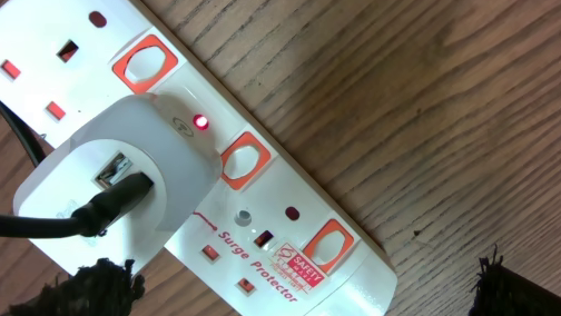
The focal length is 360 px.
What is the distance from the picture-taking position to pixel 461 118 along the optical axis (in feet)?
0.55

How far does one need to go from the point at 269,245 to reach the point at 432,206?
85 mm

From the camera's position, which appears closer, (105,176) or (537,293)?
(537,293)

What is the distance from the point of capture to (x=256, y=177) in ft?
0.51

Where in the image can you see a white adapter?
(109, 179)

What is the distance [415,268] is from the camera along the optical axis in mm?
188

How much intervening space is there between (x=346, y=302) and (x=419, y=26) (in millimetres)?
131

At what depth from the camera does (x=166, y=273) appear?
7.72 inches

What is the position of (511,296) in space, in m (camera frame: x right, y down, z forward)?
(0.052, 0.031, 0.077)

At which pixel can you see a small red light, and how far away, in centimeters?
(200, 122), 15.0 centimeters

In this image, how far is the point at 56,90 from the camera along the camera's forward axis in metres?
0.15

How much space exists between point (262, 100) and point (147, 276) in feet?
0.37

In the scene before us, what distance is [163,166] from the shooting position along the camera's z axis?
0.392 ft

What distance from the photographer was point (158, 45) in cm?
14.8

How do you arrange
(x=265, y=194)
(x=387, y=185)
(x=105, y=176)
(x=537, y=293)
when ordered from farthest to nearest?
(x=387, y=185), (x=265, y=194), (x=105, y=176), (x=537, y=293)

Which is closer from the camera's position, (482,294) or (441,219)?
(482,294)

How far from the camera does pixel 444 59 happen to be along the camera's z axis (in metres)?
0.16

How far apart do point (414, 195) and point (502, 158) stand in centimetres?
4.7

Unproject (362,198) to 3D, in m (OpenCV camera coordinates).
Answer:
(0.042, 0.020, 0.180)
